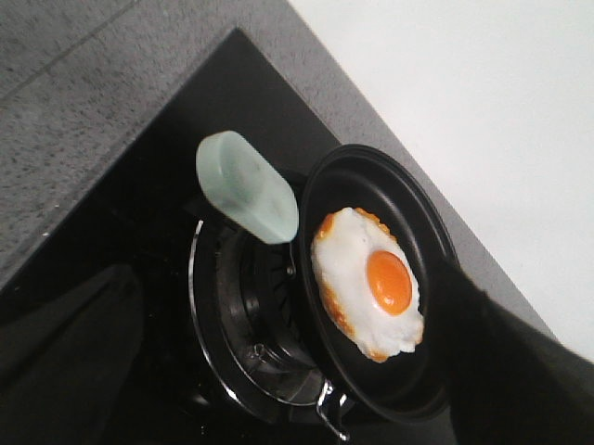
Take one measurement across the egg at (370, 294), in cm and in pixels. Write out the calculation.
Real span: about 9.5 cm
Edge pixels: (335, 212), (396, 354)
Span in the image = sqrt((396 - 335)^2 + (354 - 212)^2) = 155 px
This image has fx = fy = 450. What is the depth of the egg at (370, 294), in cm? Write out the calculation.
Depth = focal length * real span / span in the image = 450 * 9.5 / 155 = 27.6 cm
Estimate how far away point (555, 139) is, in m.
0.476
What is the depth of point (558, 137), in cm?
47.3
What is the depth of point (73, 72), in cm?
26.5
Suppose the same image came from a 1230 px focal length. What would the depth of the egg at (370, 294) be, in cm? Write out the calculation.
Depth = focal length * real span / span in the image = 1230 * 9.5 / 155 = 75.4 cm
